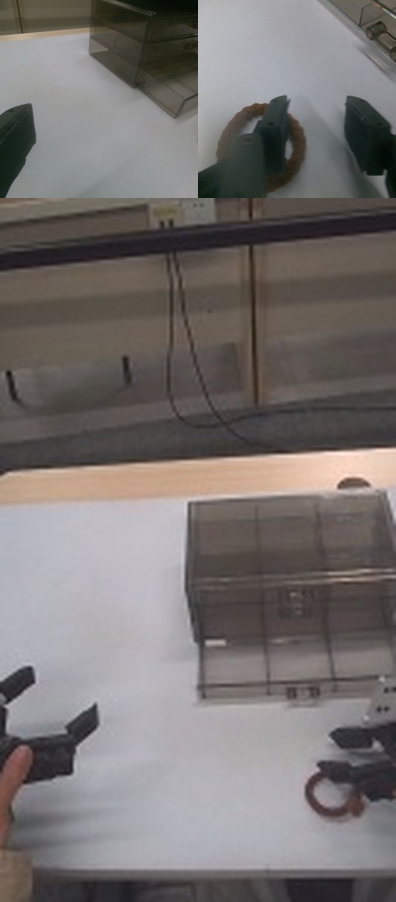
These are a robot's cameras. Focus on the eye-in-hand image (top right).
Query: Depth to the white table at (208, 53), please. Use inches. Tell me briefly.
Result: The white table at (208, 53) is at a depth of 6.4 in.
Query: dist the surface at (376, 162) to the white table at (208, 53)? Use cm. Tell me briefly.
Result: The distance of the surface at (376, 162) from the white table at (208, 53) is about 15.9 cm.
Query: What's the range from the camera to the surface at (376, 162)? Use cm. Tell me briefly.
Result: From where the picture was taken, the surface at (376, 162) is about 7.0 cm away.
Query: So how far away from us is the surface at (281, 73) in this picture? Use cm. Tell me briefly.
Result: Relative to the camera, the surface at (281, 73) sits at a depth of 13.8 cm.
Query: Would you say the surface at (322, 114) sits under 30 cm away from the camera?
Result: Yes
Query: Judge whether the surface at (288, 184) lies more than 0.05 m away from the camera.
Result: Yes
